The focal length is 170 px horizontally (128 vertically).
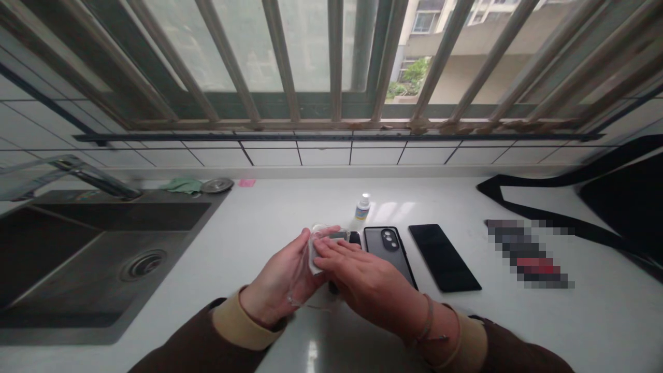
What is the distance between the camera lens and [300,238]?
0.262 metres

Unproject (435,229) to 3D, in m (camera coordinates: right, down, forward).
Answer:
(0.228, 0.131, 0.382)

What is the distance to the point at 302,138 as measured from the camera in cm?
43.7

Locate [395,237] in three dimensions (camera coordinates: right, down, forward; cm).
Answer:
(13.2, 14.9, 36.8)

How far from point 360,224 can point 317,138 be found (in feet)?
1.025

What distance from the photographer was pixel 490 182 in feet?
1.696

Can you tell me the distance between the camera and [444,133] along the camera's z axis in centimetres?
42.8

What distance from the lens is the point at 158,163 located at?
491 mm

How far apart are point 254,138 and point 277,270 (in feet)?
1.327

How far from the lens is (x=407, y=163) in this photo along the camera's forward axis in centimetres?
52.0

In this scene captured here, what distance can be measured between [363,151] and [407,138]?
124 millimetres

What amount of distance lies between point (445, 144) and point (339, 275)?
0.493 meters

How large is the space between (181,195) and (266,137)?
36.3 cm

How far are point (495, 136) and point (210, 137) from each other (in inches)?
29.38

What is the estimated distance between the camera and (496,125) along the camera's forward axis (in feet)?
1.373

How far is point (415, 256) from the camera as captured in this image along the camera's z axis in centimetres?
33.4

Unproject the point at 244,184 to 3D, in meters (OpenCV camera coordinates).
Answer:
(-0.287, -0.011, 0.520)

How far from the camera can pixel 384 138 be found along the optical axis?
0.437 metres
